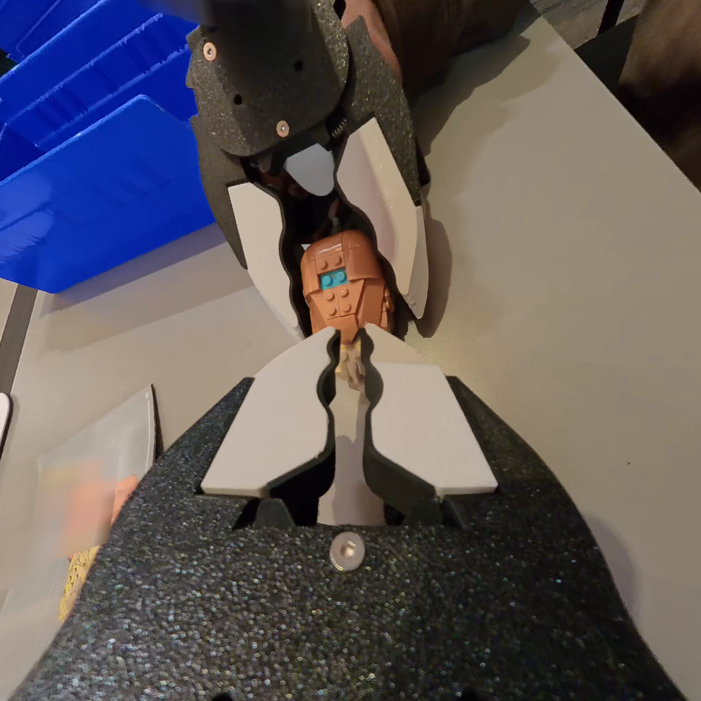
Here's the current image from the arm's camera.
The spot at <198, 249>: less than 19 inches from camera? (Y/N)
Y.
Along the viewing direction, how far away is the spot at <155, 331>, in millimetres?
261
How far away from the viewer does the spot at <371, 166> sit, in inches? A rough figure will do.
5
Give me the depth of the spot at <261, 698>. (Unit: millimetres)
36
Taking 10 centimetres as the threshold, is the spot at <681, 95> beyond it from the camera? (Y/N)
Y.
